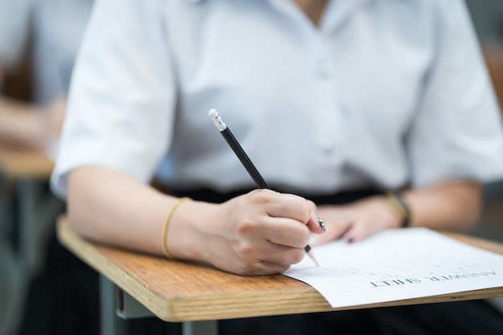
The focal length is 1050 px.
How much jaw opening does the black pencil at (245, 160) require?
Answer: 7 mm
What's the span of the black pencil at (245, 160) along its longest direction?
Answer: 169 mm
